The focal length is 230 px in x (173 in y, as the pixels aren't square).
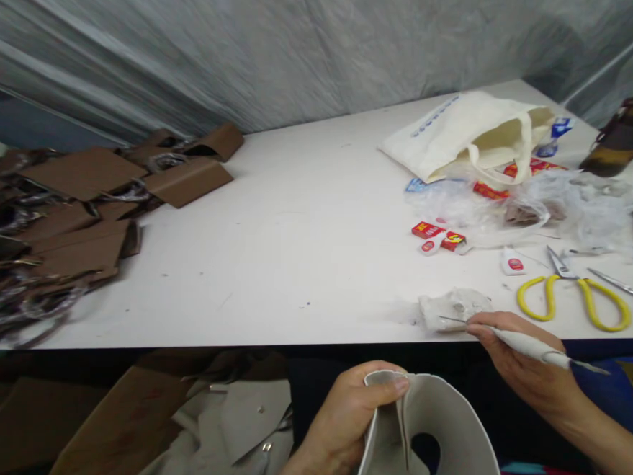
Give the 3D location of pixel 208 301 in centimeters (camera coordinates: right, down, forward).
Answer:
(-21.8, 18.1, 54.6)

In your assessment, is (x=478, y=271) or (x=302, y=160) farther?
(x=302, y=160)

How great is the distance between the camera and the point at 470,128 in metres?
0.498

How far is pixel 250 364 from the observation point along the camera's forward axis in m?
0.814

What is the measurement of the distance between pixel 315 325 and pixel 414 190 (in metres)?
0.459

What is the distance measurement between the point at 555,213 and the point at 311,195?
1.877 ft

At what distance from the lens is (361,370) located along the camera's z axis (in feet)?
0.856

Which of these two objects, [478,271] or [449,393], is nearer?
[449,393]

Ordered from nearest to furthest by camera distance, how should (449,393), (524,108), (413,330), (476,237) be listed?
(449,393) < (413,330) < (476,237) < (524,108)

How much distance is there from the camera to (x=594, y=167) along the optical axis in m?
0.374

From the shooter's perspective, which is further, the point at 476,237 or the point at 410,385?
the point at 476,237

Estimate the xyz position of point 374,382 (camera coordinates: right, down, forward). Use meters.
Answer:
(0.071, 0.238, 0.260)

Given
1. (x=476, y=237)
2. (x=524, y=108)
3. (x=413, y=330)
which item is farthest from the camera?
(x=524, y=108)

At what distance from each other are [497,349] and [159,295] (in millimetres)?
678

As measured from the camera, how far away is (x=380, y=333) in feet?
1.136

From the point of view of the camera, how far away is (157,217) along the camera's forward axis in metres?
0.919

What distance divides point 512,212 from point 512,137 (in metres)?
0.407

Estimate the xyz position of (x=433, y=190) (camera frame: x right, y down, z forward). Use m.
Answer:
(0.271, -0.148, 0.491)

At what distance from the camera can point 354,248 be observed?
501 mm

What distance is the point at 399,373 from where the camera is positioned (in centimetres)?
24.1

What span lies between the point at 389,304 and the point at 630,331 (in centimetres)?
33.0

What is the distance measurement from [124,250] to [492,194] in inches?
37.89

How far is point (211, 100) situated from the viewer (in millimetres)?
1173
